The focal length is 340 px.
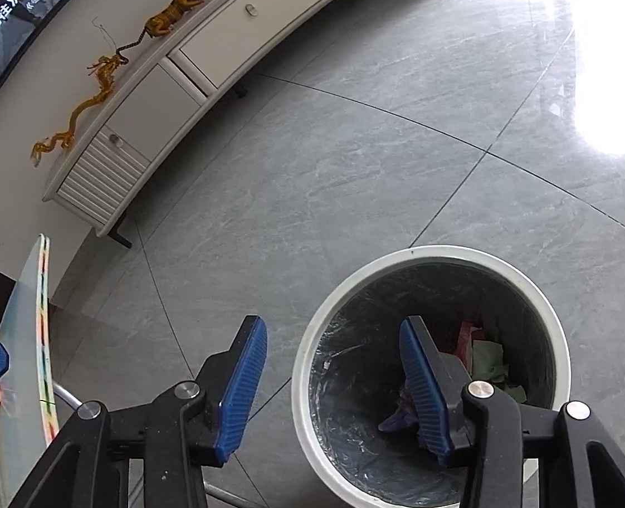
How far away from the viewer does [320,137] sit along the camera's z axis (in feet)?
2.901

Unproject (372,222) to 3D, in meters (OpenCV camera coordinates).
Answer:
(0.121, -0.063, 0.679)

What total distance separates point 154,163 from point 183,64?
0.359 metres

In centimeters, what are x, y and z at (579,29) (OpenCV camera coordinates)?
(74.8, -63.3, 58.6)

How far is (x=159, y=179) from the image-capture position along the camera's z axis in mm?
1309

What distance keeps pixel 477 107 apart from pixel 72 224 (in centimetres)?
158.6

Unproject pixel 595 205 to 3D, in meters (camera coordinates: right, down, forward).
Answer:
(0.496, -0.080, 0.446)

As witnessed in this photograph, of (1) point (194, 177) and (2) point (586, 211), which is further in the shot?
(1) point (194, 177)

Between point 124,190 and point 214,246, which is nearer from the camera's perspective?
point 214,246

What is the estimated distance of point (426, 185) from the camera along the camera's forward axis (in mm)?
653

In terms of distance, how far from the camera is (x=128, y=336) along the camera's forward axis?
96.0cm

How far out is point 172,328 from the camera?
85.8 centimetres

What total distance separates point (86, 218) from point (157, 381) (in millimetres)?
647

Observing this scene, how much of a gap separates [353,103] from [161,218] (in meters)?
0.772

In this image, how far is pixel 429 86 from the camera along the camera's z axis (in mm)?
765

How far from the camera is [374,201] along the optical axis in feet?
2.295

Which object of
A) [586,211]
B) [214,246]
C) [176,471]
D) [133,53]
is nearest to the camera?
[176,471]

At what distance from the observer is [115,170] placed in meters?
1.014

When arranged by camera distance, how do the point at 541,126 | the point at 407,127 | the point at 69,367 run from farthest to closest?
the point at 69,367
the point at 407,127
the point at 541,126

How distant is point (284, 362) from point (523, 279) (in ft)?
1.627

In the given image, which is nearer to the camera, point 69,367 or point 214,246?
point 214,246

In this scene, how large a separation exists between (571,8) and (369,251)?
1.031 meters

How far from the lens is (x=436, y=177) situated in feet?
2.115
